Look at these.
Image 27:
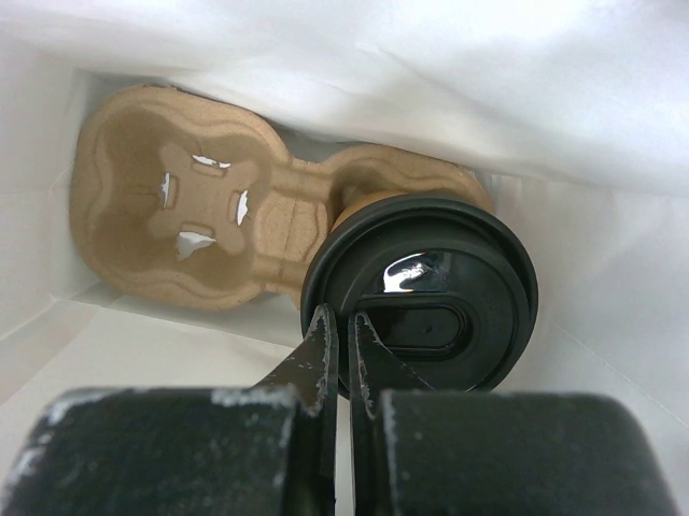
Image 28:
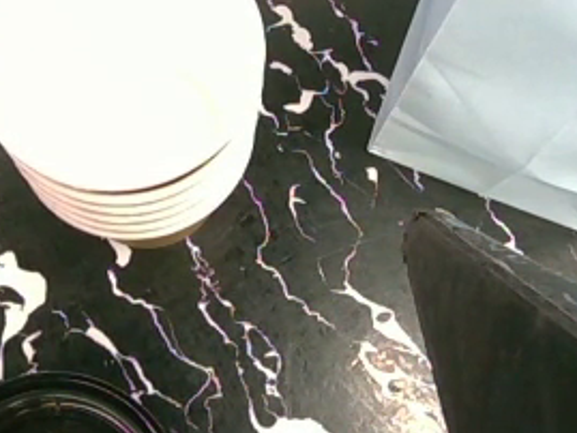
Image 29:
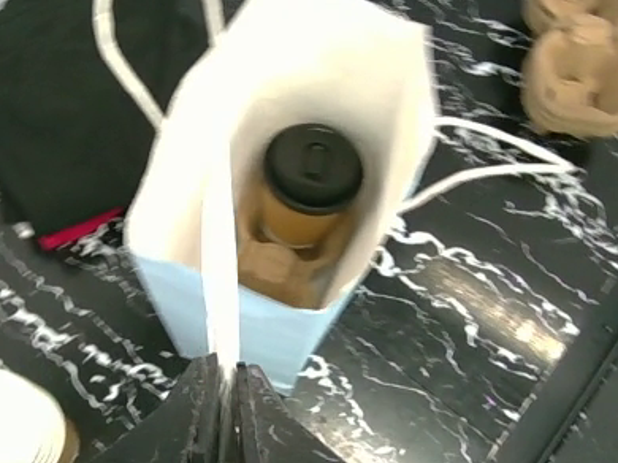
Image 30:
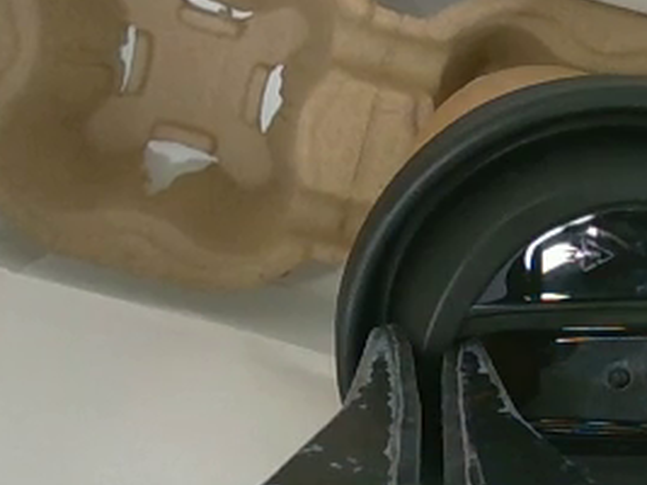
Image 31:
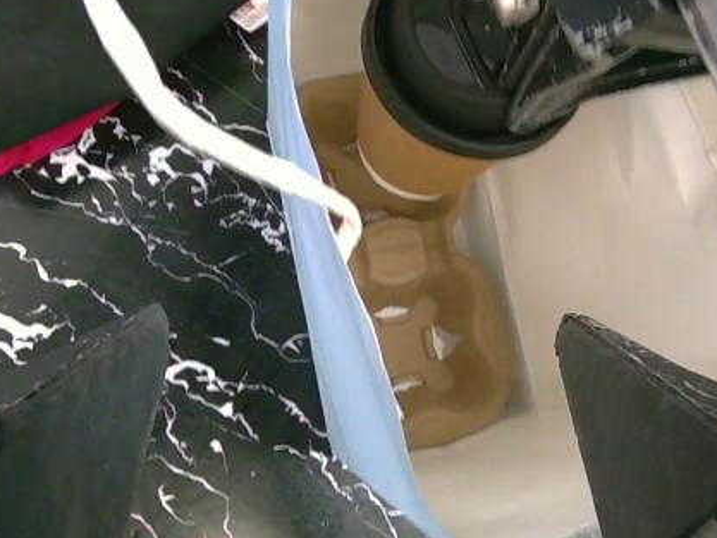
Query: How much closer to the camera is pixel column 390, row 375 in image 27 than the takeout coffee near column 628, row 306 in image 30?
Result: 2.0 inches
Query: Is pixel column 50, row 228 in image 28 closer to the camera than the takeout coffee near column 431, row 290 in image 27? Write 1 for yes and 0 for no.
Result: 0
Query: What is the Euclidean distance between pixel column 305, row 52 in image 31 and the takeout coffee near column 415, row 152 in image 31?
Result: 5.4 inches
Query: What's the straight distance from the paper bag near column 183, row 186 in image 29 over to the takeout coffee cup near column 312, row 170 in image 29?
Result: 5.4 inches
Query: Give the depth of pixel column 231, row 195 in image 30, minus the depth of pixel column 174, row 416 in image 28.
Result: -3.1 inches
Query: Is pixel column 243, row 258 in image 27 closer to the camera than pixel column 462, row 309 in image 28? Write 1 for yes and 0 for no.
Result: 0
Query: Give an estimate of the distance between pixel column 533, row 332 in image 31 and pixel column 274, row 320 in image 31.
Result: 6.0 inches
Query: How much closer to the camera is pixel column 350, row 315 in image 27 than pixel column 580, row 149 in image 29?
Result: 22.2 inches
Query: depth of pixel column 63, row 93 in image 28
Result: 9.4 inches
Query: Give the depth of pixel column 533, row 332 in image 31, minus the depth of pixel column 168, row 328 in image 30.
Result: 3.8 inches
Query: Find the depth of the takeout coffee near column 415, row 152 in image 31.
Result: 10.3 inches
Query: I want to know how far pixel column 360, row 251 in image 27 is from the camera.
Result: 5.3 inches
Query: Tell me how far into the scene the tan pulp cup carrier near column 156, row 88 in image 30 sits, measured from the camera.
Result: 12.0 inches
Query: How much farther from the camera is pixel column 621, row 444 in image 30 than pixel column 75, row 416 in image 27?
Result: 4.5 inches
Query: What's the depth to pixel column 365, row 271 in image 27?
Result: 5.1 inches
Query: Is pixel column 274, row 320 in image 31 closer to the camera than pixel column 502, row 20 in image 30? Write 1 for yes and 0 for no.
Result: 0
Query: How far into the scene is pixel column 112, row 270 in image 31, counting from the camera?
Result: 15.7 inches
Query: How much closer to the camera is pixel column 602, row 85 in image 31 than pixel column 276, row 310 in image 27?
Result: 2.0 inches
